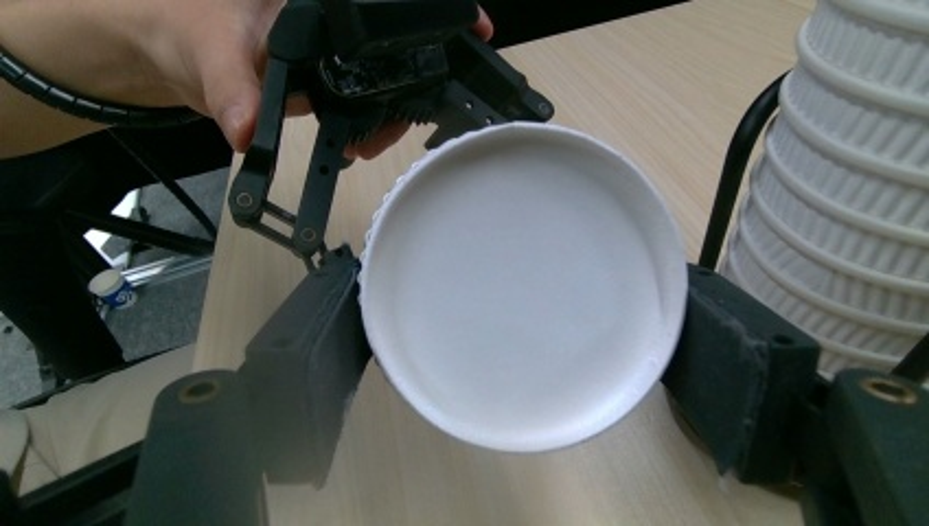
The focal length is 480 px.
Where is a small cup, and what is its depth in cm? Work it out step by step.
Position in the image: (108, 286)
Edge pixels: (98, 274), (129, 305)
Size in pixels = √((129 - 98)² + (305 - 274)²) = 44 px
Actual size ≈ 11.7 cm
Depth = focal length × actual size / size in pixels = 480 × 11.7 / 44 = 127.6 cm
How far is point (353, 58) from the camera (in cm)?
15.3
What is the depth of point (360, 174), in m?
0.385
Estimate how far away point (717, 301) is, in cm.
8.2
